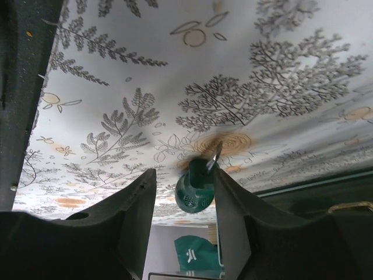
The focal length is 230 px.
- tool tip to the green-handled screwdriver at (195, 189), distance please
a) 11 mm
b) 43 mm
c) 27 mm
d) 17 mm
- c) 27 mm
